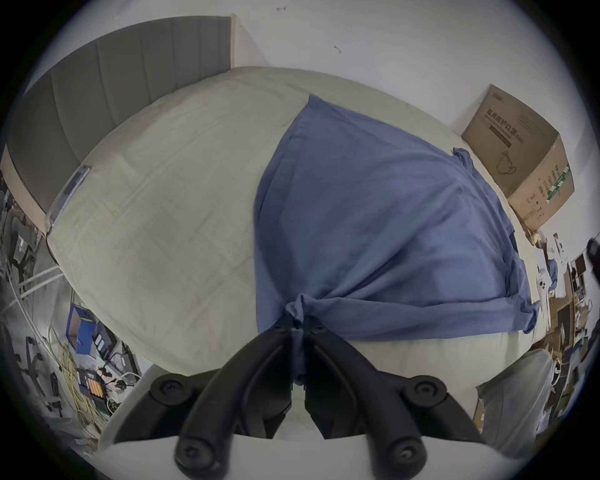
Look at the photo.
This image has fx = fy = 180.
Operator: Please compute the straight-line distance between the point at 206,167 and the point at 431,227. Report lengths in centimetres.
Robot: 28.6 centimetres
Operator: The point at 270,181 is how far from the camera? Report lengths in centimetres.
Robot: 18.4 centimetres
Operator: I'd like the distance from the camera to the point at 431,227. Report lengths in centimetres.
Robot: 18.0 centimetres
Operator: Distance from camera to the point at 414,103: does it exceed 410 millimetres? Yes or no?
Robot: yes
